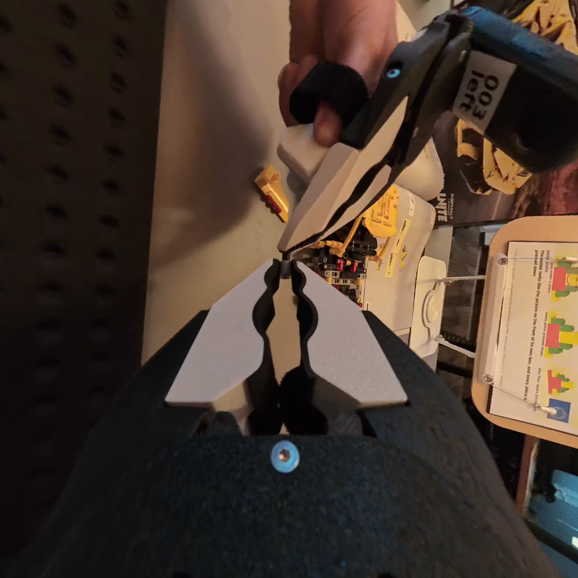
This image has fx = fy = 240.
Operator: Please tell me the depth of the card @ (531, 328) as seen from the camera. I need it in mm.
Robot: I'd estimate 379 mm.
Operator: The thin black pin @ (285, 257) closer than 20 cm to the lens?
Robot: Yes
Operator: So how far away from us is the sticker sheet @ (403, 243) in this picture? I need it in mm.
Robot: Estimated at 423 mm.
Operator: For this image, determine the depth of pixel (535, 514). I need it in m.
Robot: The depth is 1.63 m.
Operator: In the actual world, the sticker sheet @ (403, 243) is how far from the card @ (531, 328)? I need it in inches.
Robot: Straight line: 9 in.
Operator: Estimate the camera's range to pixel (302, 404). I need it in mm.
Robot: Approximately 341 mm.
